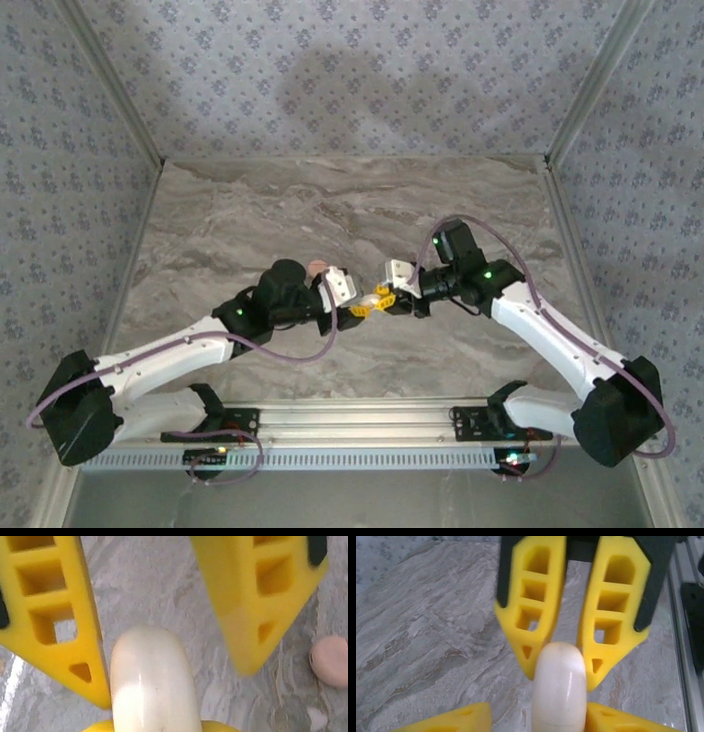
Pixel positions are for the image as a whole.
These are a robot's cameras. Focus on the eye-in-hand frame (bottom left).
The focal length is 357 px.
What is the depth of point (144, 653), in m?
0.083
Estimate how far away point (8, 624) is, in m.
0.085
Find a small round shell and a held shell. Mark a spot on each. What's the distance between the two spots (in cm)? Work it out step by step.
Small round shell: pixel (338, 661), depth ≈ 31.7 cm
Held shell: pixel (154, 727), depth ≈ 7.2 cm
Gap in the image plane ≈ 16.5 cm
Depth gap = 31.7 - 7.2 = 24.5 cm
Total distance = √(gap in the image plane² + depth gap²) = √(16.5² + 24.5²) = 29.5 cm
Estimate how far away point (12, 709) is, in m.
0.286
